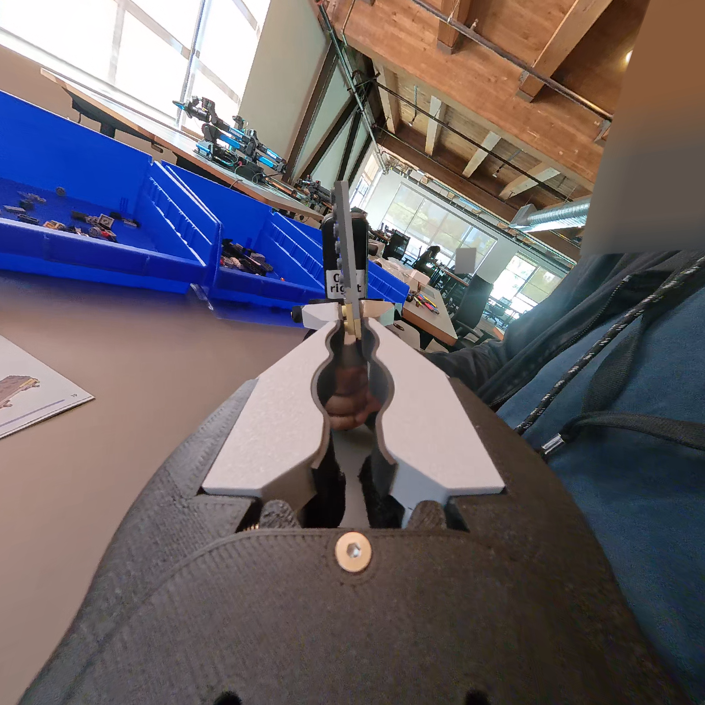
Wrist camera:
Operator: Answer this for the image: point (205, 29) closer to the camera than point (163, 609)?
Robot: no
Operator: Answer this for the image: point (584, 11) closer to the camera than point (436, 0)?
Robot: yes
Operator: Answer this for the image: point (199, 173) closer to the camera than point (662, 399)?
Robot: no
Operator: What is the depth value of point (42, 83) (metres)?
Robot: I'd say 2.00 meters.
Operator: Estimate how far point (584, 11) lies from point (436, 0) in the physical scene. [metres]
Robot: Around 1.98 meters.
